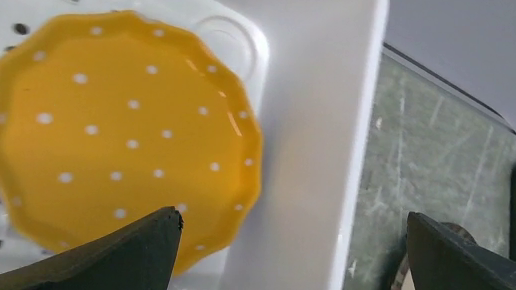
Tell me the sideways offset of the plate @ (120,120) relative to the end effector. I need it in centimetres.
Best guess: 13.3 centimetres left.

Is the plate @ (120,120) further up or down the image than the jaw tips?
The plate @ (120,120) is further up in the image.

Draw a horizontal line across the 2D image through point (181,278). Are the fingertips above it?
Yes.

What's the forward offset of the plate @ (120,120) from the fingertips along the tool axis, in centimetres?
The plate @ (120,120): 12.7 centimetres.

